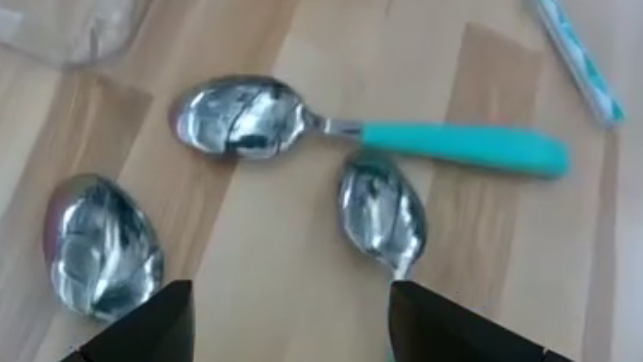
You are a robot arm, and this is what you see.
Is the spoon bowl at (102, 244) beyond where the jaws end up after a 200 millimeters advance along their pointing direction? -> no
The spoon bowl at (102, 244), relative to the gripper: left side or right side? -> left
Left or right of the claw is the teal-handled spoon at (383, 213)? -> right
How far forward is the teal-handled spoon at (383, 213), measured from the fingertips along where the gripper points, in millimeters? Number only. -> 127
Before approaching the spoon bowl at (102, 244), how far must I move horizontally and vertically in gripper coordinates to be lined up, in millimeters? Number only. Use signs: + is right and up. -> -64, -29
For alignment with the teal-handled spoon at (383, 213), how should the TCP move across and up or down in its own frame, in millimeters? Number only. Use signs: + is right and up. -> 50, -28
